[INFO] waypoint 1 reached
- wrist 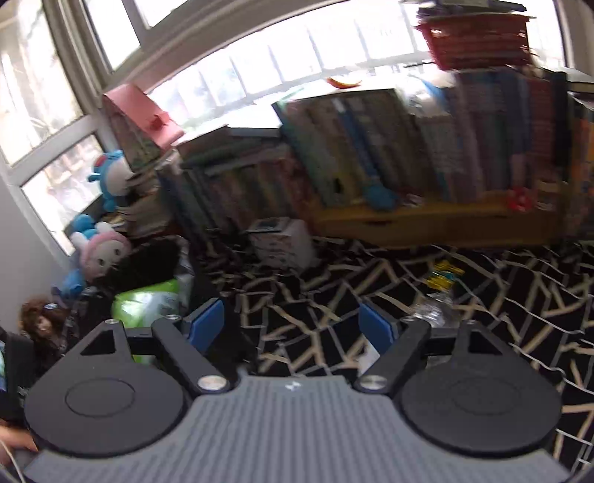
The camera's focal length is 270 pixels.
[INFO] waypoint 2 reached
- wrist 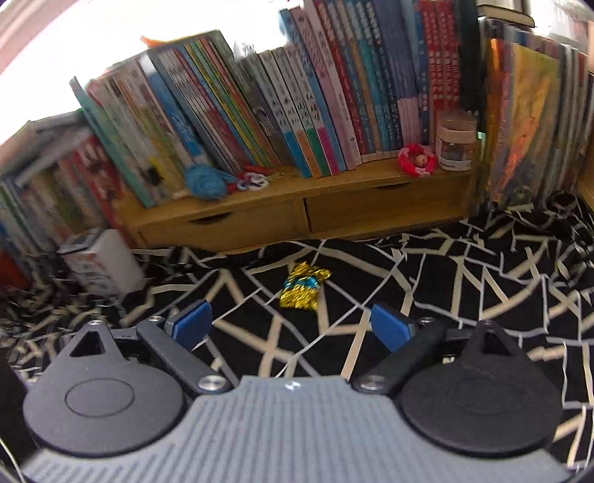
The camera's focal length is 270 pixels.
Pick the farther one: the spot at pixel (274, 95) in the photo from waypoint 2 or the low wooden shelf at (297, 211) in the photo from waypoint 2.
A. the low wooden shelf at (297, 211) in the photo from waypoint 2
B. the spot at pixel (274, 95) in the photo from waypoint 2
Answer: A
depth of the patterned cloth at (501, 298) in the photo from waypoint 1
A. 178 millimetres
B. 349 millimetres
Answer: B
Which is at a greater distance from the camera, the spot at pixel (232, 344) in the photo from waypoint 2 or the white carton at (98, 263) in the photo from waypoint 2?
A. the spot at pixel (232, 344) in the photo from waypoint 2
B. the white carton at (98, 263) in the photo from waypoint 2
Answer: B
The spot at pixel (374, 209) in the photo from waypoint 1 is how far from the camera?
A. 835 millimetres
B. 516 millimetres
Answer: B
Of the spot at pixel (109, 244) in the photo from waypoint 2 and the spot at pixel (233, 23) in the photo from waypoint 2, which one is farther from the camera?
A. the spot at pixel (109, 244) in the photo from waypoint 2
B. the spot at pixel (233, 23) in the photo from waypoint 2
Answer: A
